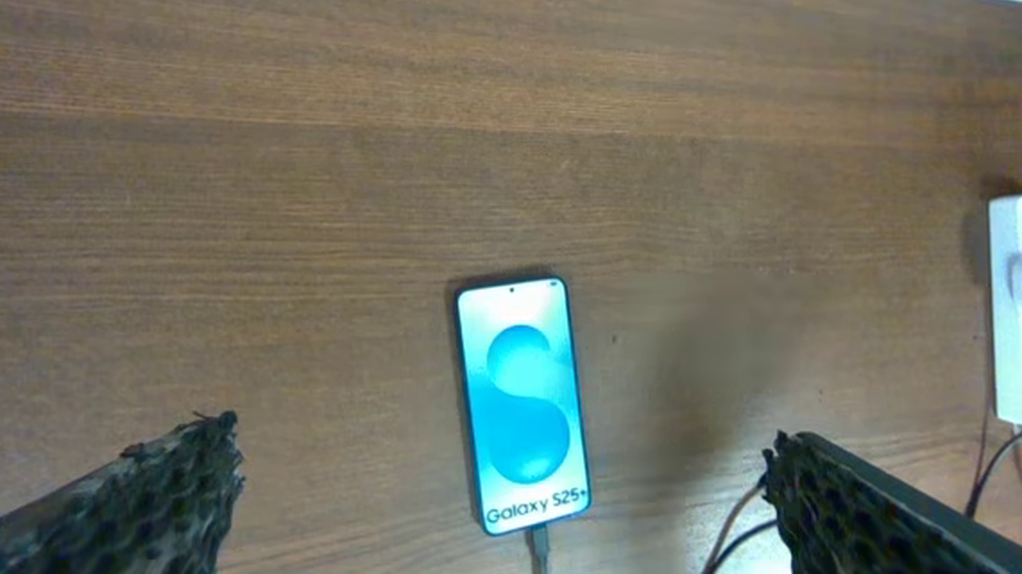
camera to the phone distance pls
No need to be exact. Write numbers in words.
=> fifteen inches
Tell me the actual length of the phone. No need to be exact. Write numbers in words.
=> six inches
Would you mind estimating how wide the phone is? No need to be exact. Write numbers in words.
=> three inches
